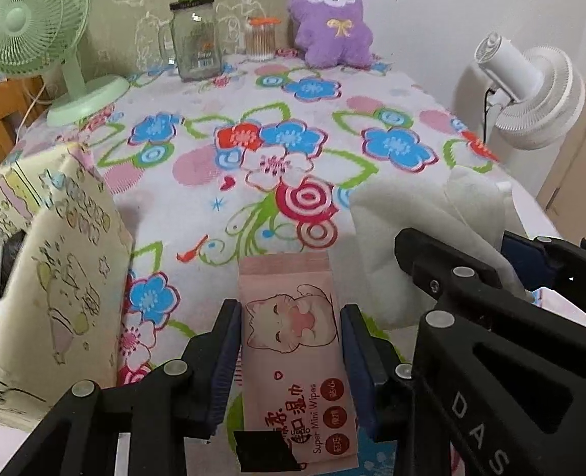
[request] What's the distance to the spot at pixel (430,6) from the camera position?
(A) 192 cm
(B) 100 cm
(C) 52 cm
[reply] C
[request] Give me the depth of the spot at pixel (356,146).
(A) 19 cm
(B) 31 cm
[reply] B
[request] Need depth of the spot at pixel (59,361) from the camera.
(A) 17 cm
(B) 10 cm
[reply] B
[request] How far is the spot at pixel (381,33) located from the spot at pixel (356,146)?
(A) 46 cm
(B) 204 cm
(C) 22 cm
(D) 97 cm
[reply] A
